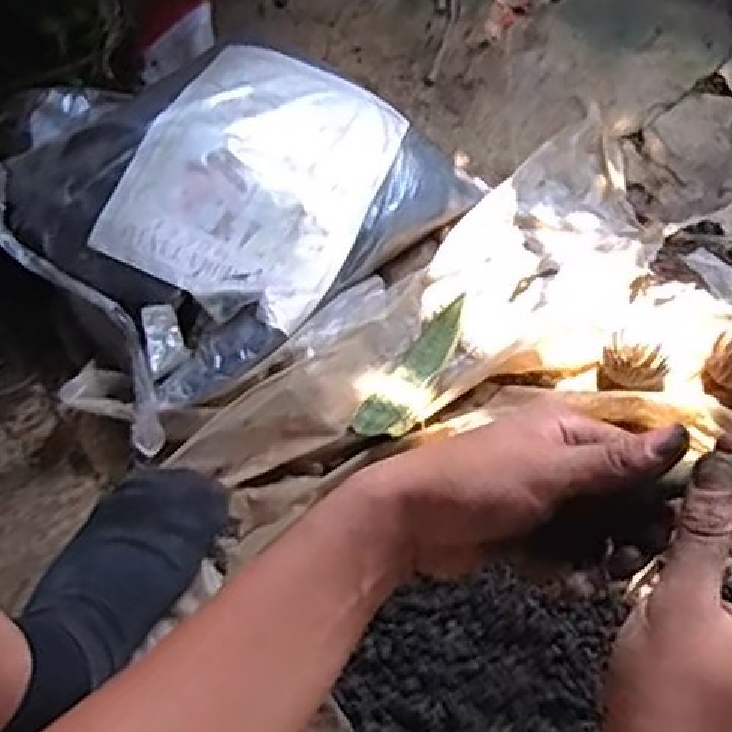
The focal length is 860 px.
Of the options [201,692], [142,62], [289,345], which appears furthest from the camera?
[142,62]

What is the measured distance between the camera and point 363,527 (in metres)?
0.377

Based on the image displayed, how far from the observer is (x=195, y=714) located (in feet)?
1.146

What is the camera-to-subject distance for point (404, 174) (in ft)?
2.697

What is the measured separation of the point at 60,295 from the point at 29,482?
0.515 feet

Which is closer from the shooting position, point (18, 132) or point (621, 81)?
point (18, 132)

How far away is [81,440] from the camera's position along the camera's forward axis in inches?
28.47

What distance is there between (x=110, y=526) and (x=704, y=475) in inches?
18.09

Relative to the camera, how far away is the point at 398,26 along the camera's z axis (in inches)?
38.96

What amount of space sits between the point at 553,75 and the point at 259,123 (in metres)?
0.377

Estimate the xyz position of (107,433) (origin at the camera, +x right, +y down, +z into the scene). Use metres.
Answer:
(-0.215, 0.055, 0.725)

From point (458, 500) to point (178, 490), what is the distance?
0.353 metres

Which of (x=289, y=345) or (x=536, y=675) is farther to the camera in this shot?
(x=289, y=345)

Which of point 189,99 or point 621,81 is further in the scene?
point 621,81

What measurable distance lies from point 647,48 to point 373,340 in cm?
53.7

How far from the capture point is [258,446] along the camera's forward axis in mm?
719

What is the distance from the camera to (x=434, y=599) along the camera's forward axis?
65.7 centimetres

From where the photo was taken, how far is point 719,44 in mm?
999

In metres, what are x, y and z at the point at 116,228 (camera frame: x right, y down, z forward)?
(-0.214, -0.118, 0.736)

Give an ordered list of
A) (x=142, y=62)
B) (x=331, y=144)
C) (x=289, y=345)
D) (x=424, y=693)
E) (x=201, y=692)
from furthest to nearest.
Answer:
1. (x=142, y=62)
2. (x=331, y=144)
3. (x=289, y=345)
4. (x=424, y=693)
5. (x=201, y=692)

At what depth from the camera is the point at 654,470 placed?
35.6 cm

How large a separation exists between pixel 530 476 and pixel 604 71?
29.55 inches

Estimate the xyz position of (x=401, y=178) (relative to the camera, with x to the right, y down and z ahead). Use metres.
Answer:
(0.035, -0.181, 0.819)
